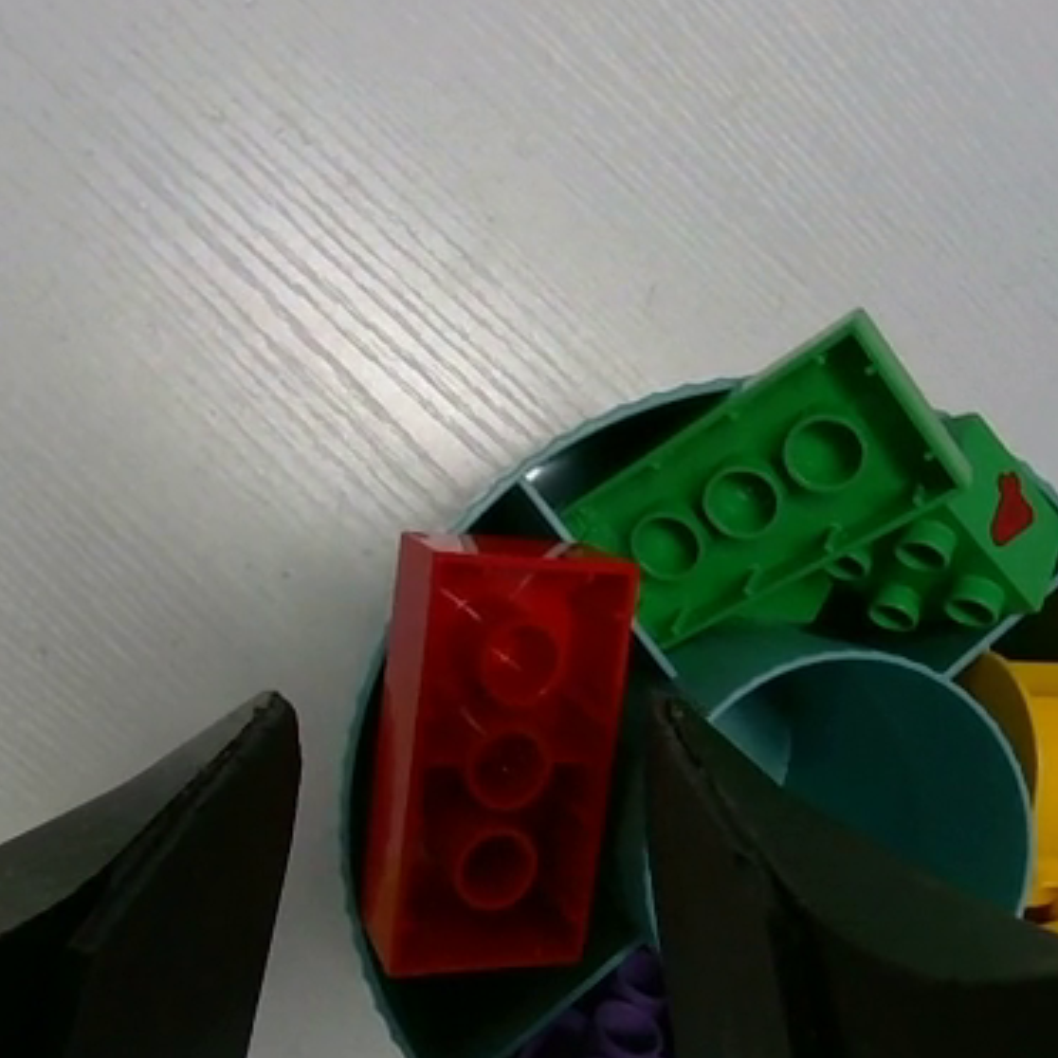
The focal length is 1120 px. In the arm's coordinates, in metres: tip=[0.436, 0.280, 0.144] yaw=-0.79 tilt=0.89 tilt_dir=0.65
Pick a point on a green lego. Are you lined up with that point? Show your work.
Green lego: pixel (974, 564)
Where the gripper would land if lowered vertically: (460, 712)
Gap right in the picture ≈ 0.086 m
Gap up in the picture ≈ 0.023 m
Picture right, in the arm's axes = (cos(yaw), sin(yaw)) = (cos(-0.79), sin(-0.79)) = (0.704, -0.710)
Picture up, in the arm's axes = (-sin(yaw), cos(yaw)) = (0.710, 0.704)
Move = gap right × picture right + gap up × picture up = 0.086 × (0.704, -0.710) + 0.023 × (0.710, 0.704) = (0.077, -0.045) m
Goal = tip + move = (0.436, 0.280) + (0.077, -0.045) = (0.513, 0.235) m
Length of the move = √(0.077² + (-0.045)²) = 0.089 m
Lined up (within 0.02 m)? 0.089 ≥ 0.02, so no
